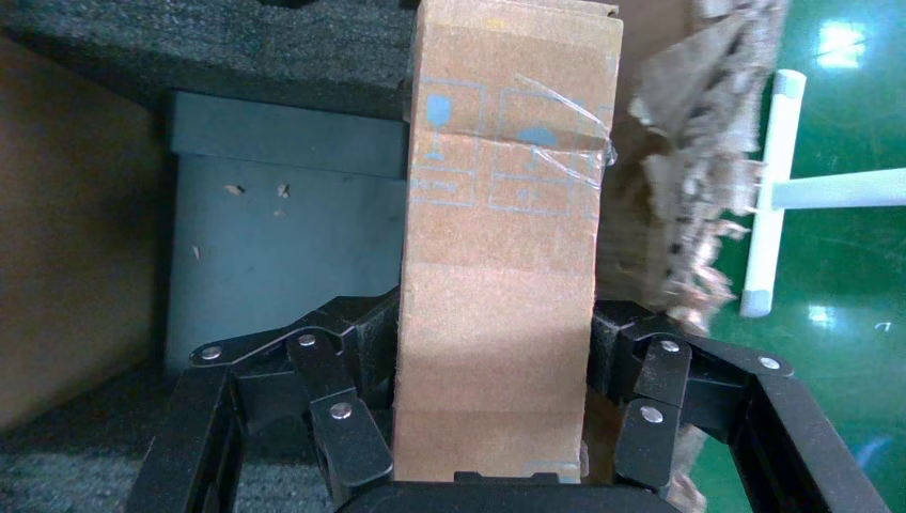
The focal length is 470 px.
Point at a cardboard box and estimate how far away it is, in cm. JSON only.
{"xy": [517, 59], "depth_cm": 11.7}
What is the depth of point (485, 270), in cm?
12.1
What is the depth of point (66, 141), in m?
0.263
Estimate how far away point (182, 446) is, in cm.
7.8
